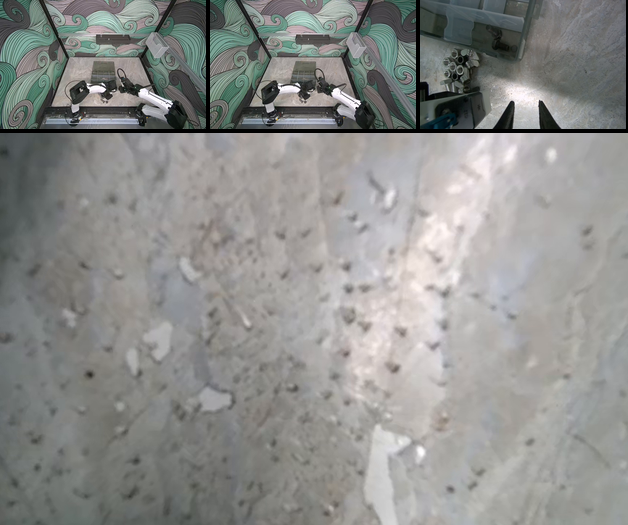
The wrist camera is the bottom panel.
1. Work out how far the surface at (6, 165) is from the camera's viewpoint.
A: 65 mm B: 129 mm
A
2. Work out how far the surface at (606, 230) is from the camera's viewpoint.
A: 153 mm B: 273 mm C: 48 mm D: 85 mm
D
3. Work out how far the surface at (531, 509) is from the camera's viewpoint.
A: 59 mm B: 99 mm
B
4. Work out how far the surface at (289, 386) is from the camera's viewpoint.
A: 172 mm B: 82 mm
B
